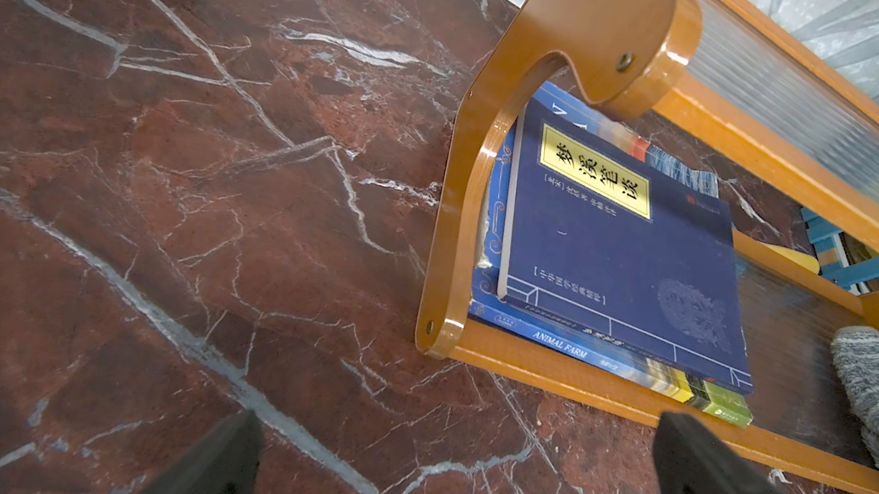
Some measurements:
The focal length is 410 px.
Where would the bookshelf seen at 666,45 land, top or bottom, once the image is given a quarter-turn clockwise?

Bottom.

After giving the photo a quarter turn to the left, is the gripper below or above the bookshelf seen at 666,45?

Below.

